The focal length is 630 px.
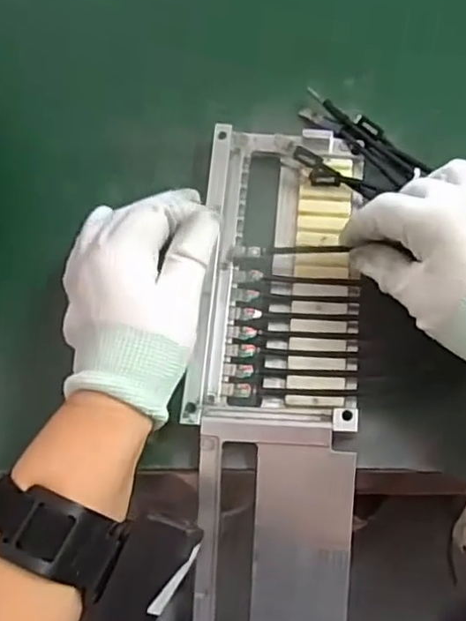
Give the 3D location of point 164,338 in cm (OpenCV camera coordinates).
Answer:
(-3.4, 1.6, 34.4)

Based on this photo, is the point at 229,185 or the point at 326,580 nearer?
the point at 326,580

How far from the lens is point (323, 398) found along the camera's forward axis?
36.2 centimetres

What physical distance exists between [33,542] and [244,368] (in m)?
0.142

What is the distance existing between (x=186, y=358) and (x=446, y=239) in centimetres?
15.0

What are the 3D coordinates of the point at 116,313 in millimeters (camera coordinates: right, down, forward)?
(-57, 3, 339)

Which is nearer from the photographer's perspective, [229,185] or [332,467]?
[332,467]

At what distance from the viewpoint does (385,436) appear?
0.352 m

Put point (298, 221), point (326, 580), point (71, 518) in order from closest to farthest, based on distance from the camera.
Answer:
point (71, 518) → point (326, 580) → point (298, 221)

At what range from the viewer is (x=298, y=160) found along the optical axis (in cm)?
41.8

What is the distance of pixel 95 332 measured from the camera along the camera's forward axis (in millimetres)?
337

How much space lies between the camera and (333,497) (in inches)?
13.57

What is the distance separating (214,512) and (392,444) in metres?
0.108

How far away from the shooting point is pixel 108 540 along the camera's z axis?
31.3cm

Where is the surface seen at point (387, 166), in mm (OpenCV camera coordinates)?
(105, -96, 422)

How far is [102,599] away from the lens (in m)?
0.307

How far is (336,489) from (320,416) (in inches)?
1.65

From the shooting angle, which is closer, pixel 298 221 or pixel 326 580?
pixel 326 580

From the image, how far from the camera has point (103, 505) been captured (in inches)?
12.85

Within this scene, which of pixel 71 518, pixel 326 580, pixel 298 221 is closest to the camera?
pixel 71 518

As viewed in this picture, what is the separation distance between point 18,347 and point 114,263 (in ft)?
0.455

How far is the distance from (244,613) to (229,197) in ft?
0.832

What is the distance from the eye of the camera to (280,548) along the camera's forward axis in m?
0.350
